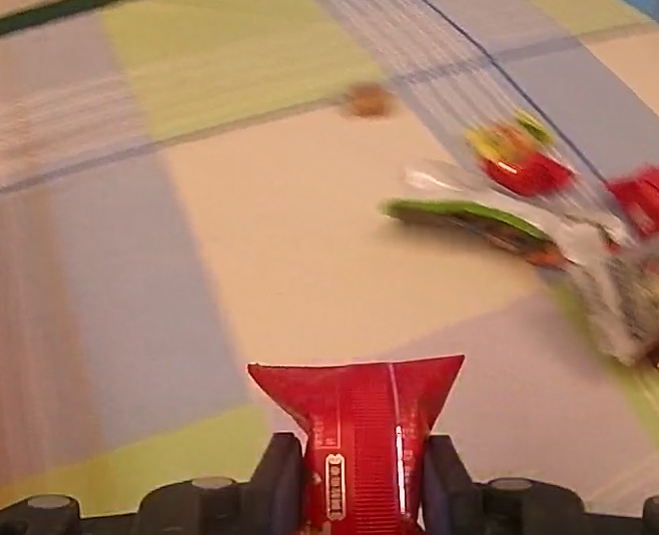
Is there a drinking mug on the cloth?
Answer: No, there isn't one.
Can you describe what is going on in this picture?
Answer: A gripper at the bottom of the view is holding a shiny red packet above a surface covered with a plaid cloth in pastel colours. Several other colourful packets lie toward the right, and a small brown item sits by itself near the top. Parts of the picture are blurred.
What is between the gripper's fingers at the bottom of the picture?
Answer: A shiny red packet
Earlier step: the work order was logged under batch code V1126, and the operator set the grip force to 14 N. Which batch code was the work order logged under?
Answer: V1126
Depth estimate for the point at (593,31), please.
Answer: 50.8 centimetres
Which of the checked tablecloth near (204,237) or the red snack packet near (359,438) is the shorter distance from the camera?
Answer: the red snack packet
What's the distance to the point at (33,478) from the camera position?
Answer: 27.9 centimetres
